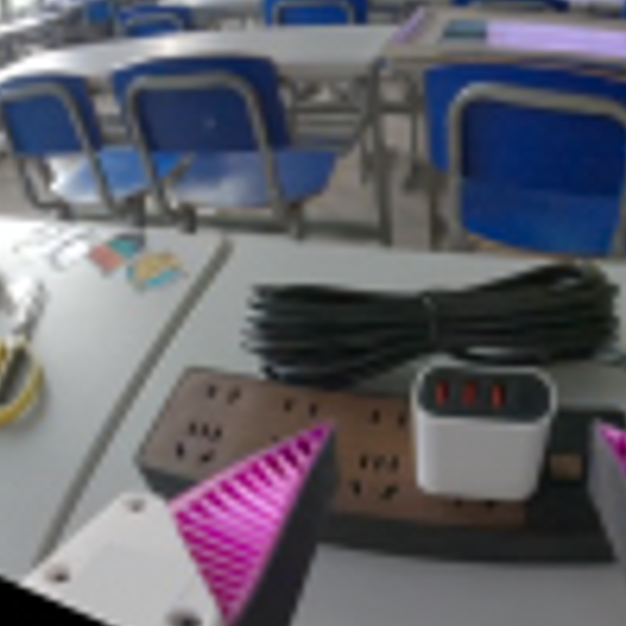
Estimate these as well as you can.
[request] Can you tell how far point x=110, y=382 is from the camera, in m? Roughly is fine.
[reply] 0.34 meters.
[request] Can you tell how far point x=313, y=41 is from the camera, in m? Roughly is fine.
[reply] 1.08 meters.
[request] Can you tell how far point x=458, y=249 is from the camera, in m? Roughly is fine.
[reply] 1.02 meters.
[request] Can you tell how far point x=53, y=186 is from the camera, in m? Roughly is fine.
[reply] 1.50 meters.
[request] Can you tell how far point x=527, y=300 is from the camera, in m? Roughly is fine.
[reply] 0.28 meters.
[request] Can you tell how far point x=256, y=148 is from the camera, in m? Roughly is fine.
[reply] 1.04 meters.
